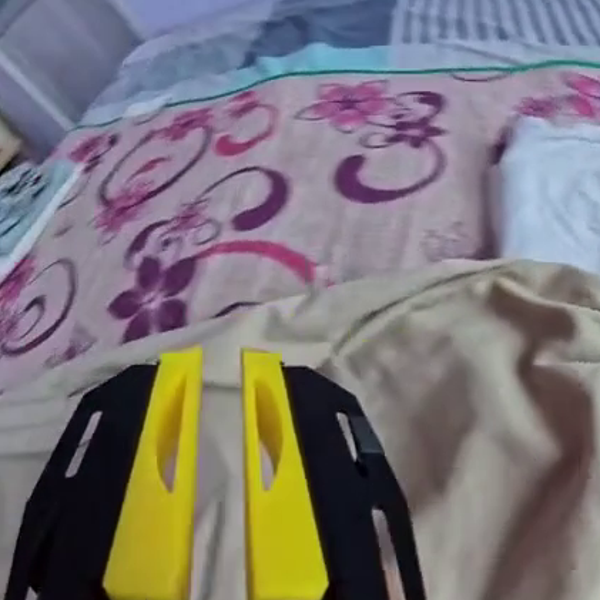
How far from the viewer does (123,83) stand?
1001 millimetres

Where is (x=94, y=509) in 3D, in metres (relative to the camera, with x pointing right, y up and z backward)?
(-0.037, -0.038, -0.061)

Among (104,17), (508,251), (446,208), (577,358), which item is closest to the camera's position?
(577,358)

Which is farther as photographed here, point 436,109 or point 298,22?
point 298,22

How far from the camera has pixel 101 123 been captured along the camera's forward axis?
2.892ft

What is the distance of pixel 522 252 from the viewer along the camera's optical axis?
28.1cm

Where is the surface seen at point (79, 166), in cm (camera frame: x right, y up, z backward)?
(-45.1, 29.8, -74.8)

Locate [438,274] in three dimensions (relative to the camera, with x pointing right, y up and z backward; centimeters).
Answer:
(10.1, 2.0, -29.0)

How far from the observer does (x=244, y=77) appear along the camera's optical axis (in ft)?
2.30

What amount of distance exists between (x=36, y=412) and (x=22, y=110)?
6.588ft

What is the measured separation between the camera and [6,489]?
1.092 feet

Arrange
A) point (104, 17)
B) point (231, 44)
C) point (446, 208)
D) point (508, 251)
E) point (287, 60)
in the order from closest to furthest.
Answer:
point (508, 251) < point (446, 208) < point (287, 60) < point (231, 44) < point (104, 17)

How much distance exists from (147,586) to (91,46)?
1792mm

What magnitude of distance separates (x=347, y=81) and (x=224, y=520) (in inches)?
22.86

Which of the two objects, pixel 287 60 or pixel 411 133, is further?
pixel 287 60

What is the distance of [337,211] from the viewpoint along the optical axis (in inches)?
16.20

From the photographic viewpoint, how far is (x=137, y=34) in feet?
3.91

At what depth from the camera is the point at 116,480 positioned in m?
0.07

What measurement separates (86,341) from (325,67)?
1.800 ft

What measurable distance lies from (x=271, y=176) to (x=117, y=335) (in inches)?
10.46

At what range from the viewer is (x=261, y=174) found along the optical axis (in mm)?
490

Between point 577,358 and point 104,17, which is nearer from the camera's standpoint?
point 577,358

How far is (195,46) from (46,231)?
644 mm
